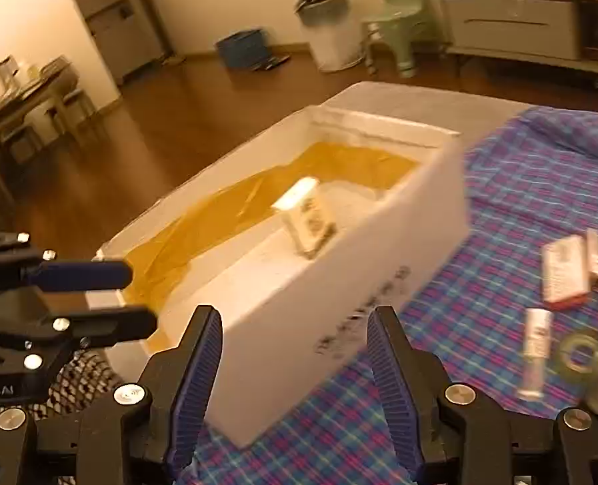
> Which is more close to camera, the spot at pixel <37, 64> or the spot at pixel <107, 16>?
a: the spot at pixel <107, 16>
b: the spot at pixel <37, 64>
b
> What depth does the camera see the spot at pixel <251, 370> at?
a: 1.3 meters
b: 0.6 meters
c: 0.3 meters
c
> For this image, determine the depth of the spot at pixel <49, 228>.
a: 0.9 meters
b: 1.3 meters
c: 2.1 meters
c
> I'd like the distance from the camera to the spot at pixel <479, 291>.
a: 0.3 meters
b: 0.1 meters
c: 0.2 meters
a
> Report the depth value at the spot at pixel <187, 188>. Give it in metres. Roughly is fine.
0.4 meters.
> Camera-to-spot at pixel <127, 217> range?
a: 2.8 meters
b: 1.8 meters
b
> In three-dimensional space, how far apart are the spot at pixel <37, 64> and the spot at pixel <187, 188>?
a: 1.1 meters
b: 8.5 meters
c: 4.3 meters
d: 2.2 meters
c
